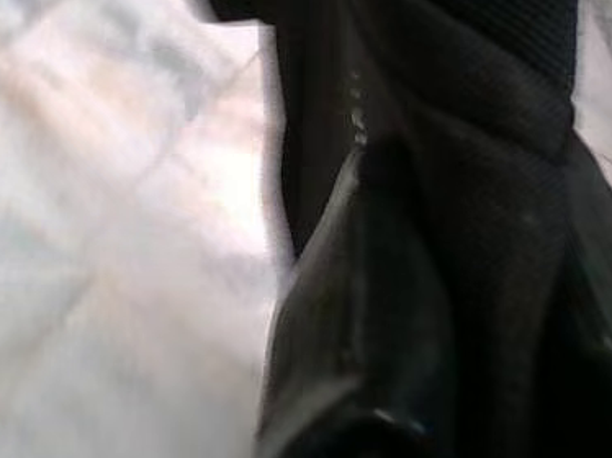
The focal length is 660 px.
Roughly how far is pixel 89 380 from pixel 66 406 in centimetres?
3.6

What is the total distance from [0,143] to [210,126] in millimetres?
274

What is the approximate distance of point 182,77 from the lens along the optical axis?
3.248 feet

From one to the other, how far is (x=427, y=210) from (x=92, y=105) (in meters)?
0.950

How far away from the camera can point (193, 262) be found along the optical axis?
88.6 centimetres

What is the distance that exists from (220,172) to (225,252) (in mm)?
119

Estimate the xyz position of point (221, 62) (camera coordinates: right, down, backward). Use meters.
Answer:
(-0.129, -0.256, -1.013)

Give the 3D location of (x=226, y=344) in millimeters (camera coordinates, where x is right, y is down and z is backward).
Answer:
(-98, 142, -856)

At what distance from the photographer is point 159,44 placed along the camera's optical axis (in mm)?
1003

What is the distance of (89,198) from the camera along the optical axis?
89.1cm

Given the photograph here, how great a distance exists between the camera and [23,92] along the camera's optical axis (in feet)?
3.048

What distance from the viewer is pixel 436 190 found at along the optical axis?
61mm

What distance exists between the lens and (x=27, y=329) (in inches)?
32.12

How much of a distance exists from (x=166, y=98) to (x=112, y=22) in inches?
6.12

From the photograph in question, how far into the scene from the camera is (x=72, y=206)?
883mm

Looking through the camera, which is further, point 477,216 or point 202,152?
point 202,152

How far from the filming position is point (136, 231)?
0.887 m

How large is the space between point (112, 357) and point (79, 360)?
3.6cm

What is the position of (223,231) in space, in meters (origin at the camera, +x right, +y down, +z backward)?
(-0.111, 0.001, -0.911)
